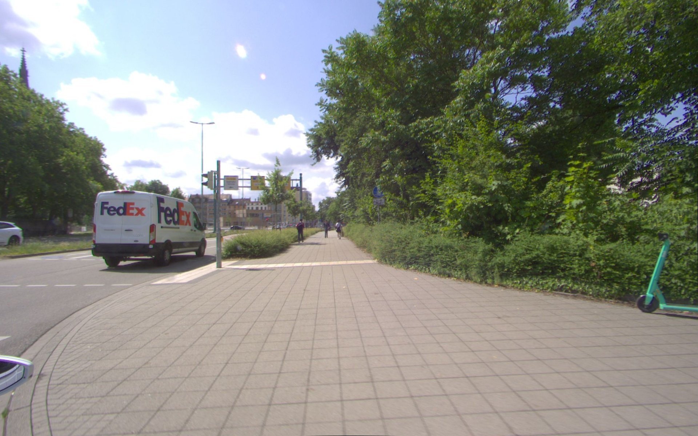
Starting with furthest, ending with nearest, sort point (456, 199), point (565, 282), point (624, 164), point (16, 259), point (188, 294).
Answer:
point (16, 259), point (624, 164), point (456, 199), point (188, 294), point (565, 282)

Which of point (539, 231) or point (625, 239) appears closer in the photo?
point (625, 239)

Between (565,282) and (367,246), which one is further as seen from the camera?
(367,246)

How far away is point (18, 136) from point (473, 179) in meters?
53.5

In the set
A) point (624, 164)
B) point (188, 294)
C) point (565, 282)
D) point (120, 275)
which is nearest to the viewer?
point (565, 282)

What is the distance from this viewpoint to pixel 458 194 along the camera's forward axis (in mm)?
9435

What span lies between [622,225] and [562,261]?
170cm

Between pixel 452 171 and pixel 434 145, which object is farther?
pixel 434 145

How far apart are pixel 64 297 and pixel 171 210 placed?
6210 mm

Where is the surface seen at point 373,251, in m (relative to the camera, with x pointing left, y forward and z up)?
(-0.93, 13.54, -0.98)

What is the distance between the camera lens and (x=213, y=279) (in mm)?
9374

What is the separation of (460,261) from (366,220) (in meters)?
15.7

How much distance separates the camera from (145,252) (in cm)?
1158

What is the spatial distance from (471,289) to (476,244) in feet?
5.49

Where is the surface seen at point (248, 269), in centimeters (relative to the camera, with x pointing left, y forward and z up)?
(323, 1149, -138)

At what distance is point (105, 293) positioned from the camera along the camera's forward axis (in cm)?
791

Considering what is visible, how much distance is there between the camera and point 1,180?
39.8 meters

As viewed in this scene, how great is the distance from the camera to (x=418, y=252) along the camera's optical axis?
9543 mm

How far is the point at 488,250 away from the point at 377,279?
257 cm

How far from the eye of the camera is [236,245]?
15.3 m

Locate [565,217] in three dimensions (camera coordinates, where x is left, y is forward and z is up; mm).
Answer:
(-4475, 7383, 143)

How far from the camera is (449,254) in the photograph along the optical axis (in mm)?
8536

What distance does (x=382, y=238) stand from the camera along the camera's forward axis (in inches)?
495
